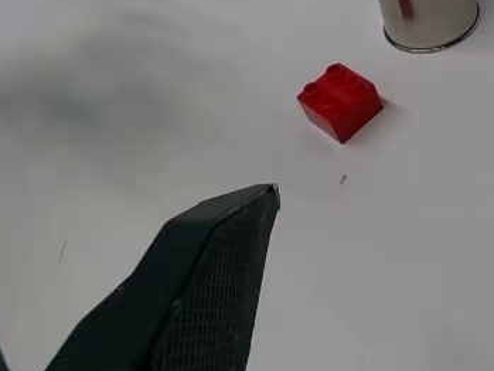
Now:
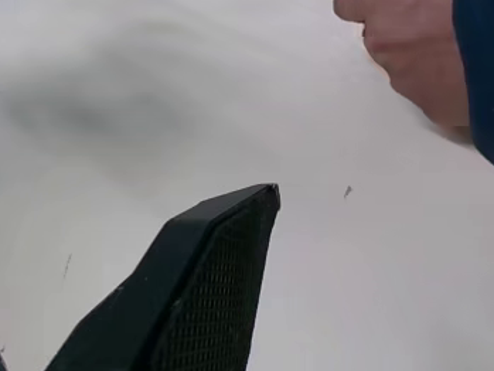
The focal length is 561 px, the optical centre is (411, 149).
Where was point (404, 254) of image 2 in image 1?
[403, 247]
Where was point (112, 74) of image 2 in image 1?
[107, 63]
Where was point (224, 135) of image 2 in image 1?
[221, 126]
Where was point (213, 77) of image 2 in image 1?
[209, 66]
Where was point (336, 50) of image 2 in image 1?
[334, 40]
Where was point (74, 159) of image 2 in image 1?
[68, 150]
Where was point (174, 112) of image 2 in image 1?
[170, 102]
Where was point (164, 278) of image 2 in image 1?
on the gripper
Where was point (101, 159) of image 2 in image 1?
[96, 150]
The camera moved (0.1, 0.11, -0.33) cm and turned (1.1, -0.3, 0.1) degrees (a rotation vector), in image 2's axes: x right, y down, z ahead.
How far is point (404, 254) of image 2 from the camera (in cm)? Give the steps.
Same point in image 1: (403, 247)
Lens distortion: small
With the camera's turn undone = (403, 247) rotated by (-1.1, 0.3, -0.1) degrees = (406, 258)
Disparity in y = 258 - 254 = 4 px, too small to triangulate
Depth ≈ 23.7 cm
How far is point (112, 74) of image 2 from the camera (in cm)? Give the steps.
Same point in image 1: (107, 63)
Lens distortion: small
With the camera's turn undone = (107, 63) rotated by (-1.1, 0.3, -0.1) degrees = (111, 75)
Disparity in x = 111 - 112 = -1 px, too small to triangulate
Depth ≈ 38.7 cm
